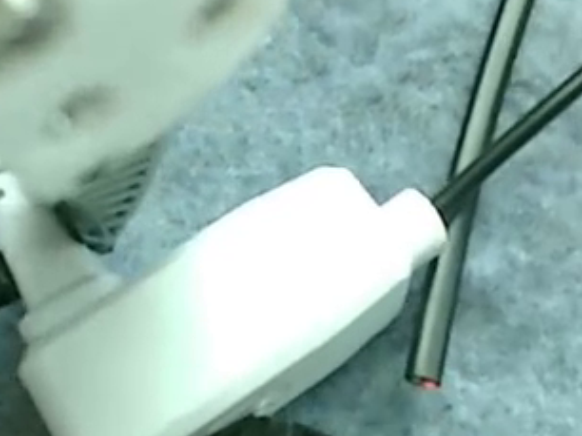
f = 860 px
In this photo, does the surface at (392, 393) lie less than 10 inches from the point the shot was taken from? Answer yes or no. yes
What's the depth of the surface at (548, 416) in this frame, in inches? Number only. 5.2
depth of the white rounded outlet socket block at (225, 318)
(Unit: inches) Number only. 4.5
